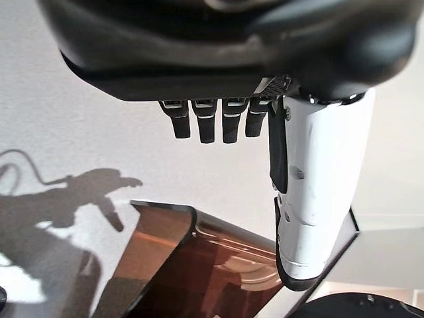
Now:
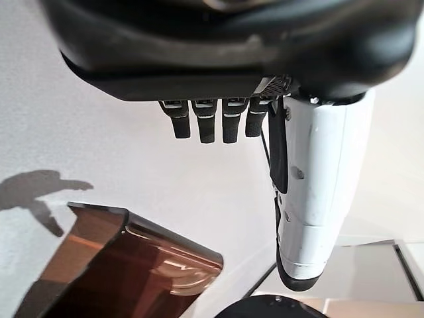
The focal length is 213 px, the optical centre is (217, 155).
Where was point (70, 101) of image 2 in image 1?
[119, 102]
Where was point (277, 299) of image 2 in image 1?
[369, 298]
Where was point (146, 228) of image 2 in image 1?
[214, 226]
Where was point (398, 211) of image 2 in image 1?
out of view
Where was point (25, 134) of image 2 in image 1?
[84, 139]
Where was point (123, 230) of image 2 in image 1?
[193, 229]
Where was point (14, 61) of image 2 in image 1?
[65, 70]
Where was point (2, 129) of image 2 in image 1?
[65, 136]
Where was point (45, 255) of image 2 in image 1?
[117, 253]
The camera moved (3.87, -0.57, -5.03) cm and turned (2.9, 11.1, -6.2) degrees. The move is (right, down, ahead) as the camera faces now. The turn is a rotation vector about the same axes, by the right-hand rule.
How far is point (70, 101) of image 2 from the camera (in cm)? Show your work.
Match in image 1: (119, 102)
Lens distortion: small
With the camera's turn undone = (119, 102) rotated by (-2.9, -11.1, 6.2) degrees = (72, 94)
Shift in y = 94 - 101 = -7 px, too small to triangulate
Depth ≈ 60.8 cm
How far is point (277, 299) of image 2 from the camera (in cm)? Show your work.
Match in image 1: (369, 298)
Lens distortion: small
With the camera's turn undone = (369, 298) rotated by (-2.9, -11.1, 6.2) degrees = (303, 311)
Shift in x = 303 - 277 = 26 px
Pixels from centre = 303 - 217 = 86 px
Depth = (focal length * move right - pixels from centre * move ahead) / shift = (213 * 3.87 - 86 * (-5.03)) / 26 = (824.31 - (-432.58)) / 26 = 1256.89 / 26 = 48.3 cm
